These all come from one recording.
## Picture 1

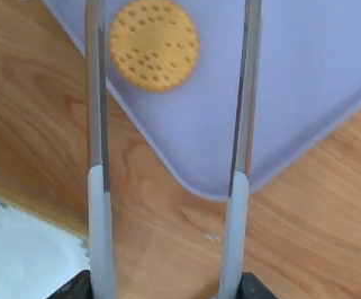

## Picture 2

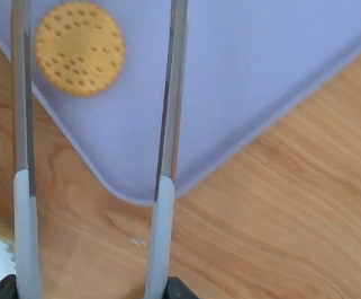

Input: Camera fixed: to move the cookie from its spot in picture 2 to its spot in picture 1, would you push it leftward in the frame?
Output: No
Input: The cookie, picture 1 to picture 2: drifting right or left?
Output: Left
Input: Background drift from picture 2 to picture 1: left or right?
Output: Right
